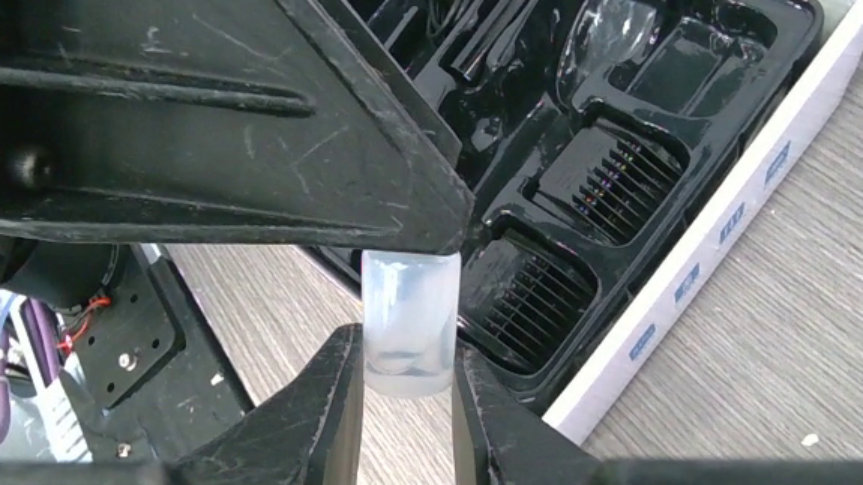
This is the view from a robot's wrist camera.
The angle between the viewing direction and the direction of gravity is 33 degrees.
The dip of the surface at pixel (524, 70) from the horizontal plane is 60 degrees.
